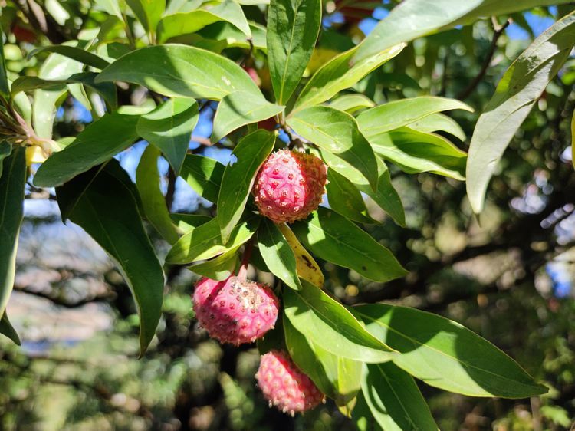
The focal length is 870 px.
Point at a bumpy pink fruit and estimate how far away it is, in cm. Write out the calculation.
Location: (234, 309)
Endpoints: (193, 301), (277, 317)
Size in the image = √((277 − 193)² + (317 − 301)²) = 86 px
True size ≈ 3.0 cm
Depth = focal length × true size ÷ size in the image = 870 × 3.0 ÷ 86 = 30.3 cm
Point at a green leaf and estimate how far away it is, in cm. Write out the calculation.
Location: (119, 235)
Endpoints: (88, 172), (157, 324)
Size in the image = √((157 − 88)² + (324 − 172)²) = 167 px
True size ≈ 5.9 cm
Depth = focal length × true size ÷ size in the image = 870 × 5.9 ÷ 167 = 30.7 cm
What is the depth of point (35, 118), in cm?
33.3
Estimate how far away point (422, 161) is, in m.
0.31
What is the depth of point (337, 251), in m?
0.31
